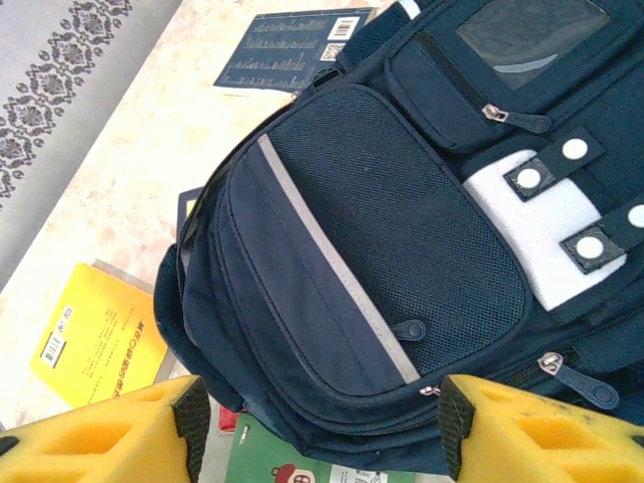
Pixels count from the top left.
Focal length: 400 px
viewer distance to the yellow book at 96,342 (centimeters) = 44.1
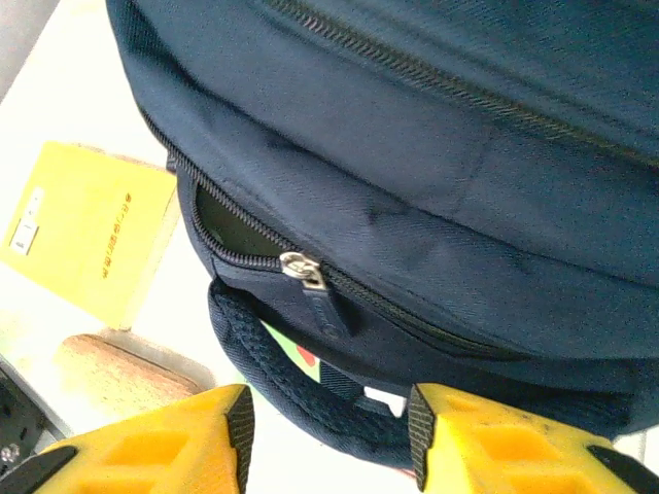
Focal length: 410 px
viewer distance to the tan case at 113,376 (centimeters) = 30.3
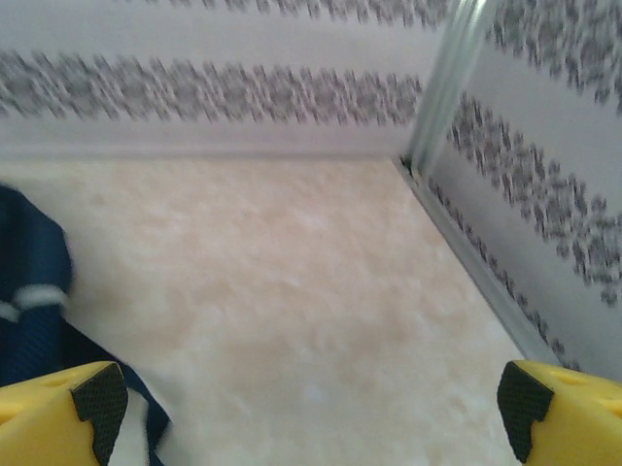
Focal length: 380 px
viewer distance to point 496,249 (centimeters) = 45.4
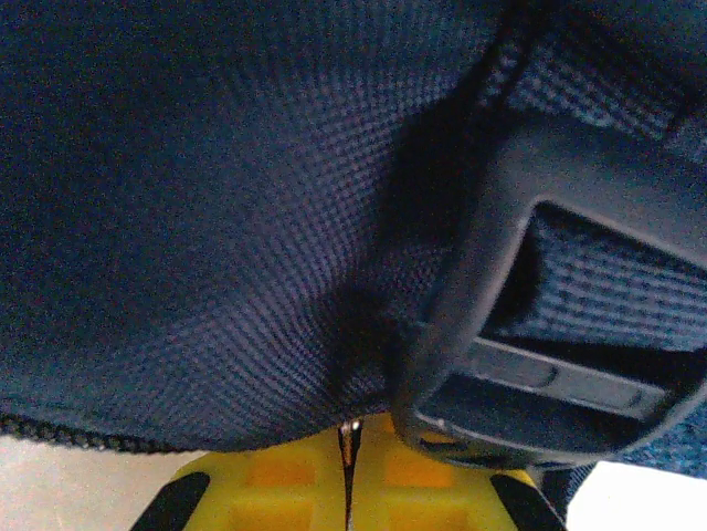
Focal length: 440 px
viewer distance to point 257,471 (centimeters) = 6.7
